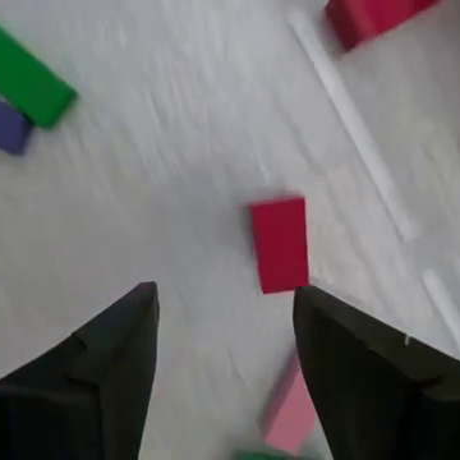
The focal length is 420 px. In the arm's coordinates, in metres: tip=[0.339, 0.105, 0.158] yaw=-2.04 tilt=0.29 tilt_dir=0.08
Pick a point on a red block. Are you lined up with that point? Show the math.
Red block: pixel (279, 243)
Where the gripper would land: (246, 232)
Gap right in the picture ~ 0.021 m
Gap up in the picture ~ -0.005 m
Picture right, in the arm's axes = (cos(yaw), sin(yaw)) = (cos(-2.04), sin(-2.04)) = (-0.452, -0.892)
Picture up, in the arm's axes = (-sin(yaw), cos(yaw)) = (0.892, -0.452)
Move = gap right * picture right + gap up * picture up = 0.021 * (-0.452, -0.892) + (-0.005) * (0.892, -0.452) = (-0.014, -0.016) m
New position = tip + move = (0.339, 0.105) + (-0.014, -0.016) = (0.325, 0.089) m
Distance to move = sqrt((-0.014)**2 + (-0.016)**2) = 0.021 m
Lined up (within 0.02 m)? 0.021 >= 0.02, so no
